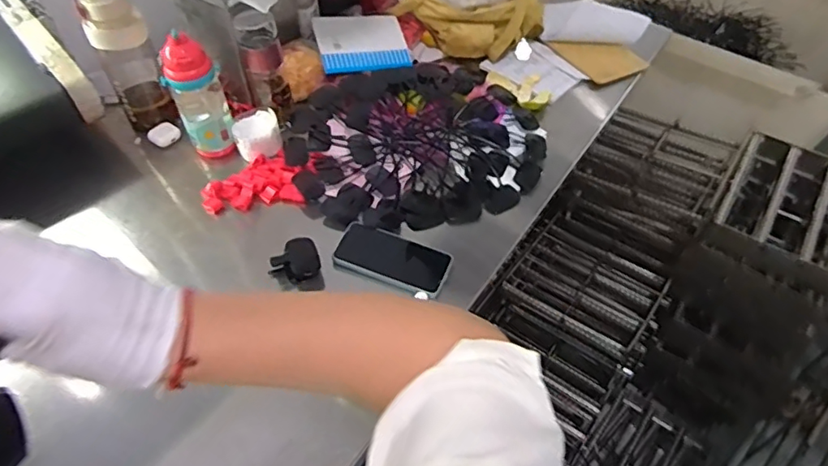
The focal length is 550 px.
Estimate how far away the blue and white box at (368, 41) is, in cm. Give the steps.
Opposite edges: (317, 46), (405, 39)
Real span across the line of sight ≈ 16.4 cm
Span in pixels = √((405 − 317)² + (46 − 39)²) = 88 px
Distance = focal length × real span / span in pixels = 550 × 16.4 / 88 = 102.5 cm
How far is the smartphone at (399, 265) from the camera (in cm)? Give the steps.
Opposite edges: (340, 239), (446, 278)
Real span across the line of sight ≈ 16.0 cm
Span in pixels = √((446 − 340)² + (278 − 239)²) = 113 px
Distance = focal length × real span / span in pixels = 550 × 16.0 / 113 = 77.9 cm
